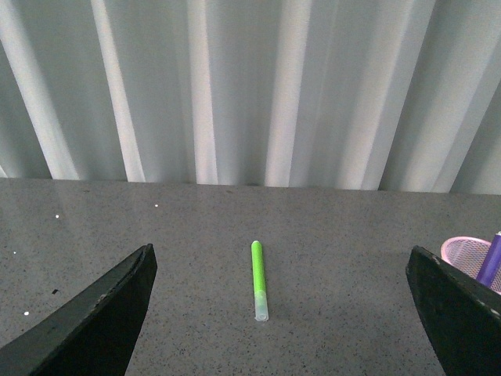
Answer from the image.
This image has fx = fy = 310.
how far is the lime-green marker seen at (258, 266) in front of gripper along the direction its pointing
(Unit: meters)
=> Approx. 0.258m.
